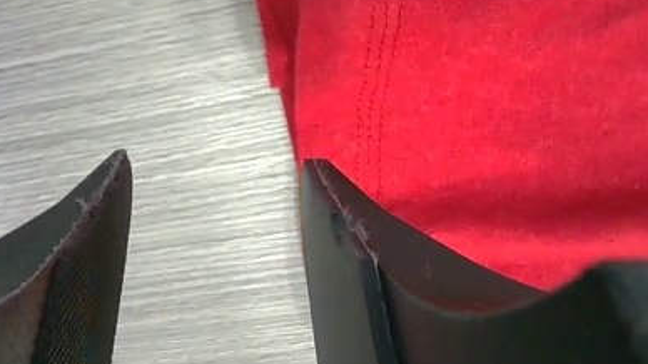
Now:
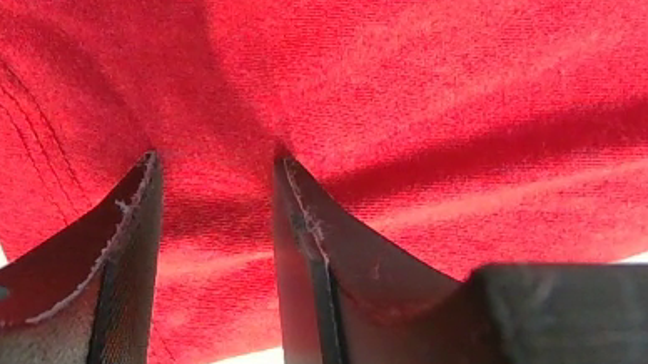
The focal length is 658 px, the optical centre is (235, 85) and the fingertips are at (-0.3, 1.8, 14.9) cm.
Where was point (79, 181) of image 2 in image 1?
[381, 164]
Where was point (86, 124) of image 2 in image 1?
[409, 121]
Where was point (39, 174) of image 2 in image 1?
[356, 152]
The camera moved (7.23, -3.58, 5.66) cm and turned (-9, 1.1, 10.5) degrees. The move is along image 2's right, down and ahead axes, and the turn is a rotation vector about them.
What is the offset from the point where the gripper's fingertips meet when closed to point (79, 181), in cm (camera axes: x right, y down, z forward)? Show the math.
In image 1: (381, 164)
Lens distortion: small
With the camera's turn undone = (381, 164) rotated by (9, -1.1, -10.5) degrees = (370, 34)
Shift in x = 370 - 79 = 291 px
Pixels from centre = 370 - 235 = 135 px
Depth = (focal length * move right - pixels from centre * move ahead) / shift = (658 * 7.23 - 135 * 5.66) / 291 = (4757.34 - 764.1) / 291 = 3993.24 / 291 = 13.7 cm
Right of the camera = (x - centre x) * depth / focal length = (79 - 235) * 13.7 / 658 = -3.2 cm
Down from the camera = (y - centre y) * depth / focal length = (181 - 85) * 13.7 / 658 = 2.0 cm
From the fingertips = (right, down, depth) - fingertips = (-3.2, 2.0, 13.7) - (-0.3, 1.8, 14.9) = (-2.9, 0.2, -1.2) cm
Is that point where the fingertips would close? maybe
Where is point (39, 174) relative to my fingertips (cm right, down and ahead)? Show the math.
In image 1: (356, 152)
Lens distortion: small
With the camera's turn undone = (356, 152) rotated by (9, -1.1, -10.5) degrees = (344, 27)
Shift in x = 344 - 39 = 305 px
Pixels from centre = 344 - 235 = 109 px
Depth = (focal length * move right - pixels from centre * move ahead) / shift = (658 * 7.23 - 109 * 5.66) / 305 = (4757.34 - 616.94) / 305 = 4140.4 / 305 = 13.6 cm
Right of the camera = (x - centre x) * depth / focal length = (39 - 235) * 13.6 / 658 = -4.1 cm
Down from the camera = (y - centre y) * depth / focal length = (174 - 85) * 13.6 / 658 = 1.8 cm
From the fingertips = (right, down, depth) - fingertips = (-4.1, 1.8, 13.6) - (-0.3, 1.8, 14.9) = (-3.8, 0.0, -1.3) cm
Is that point where the fingertips would close? maybe
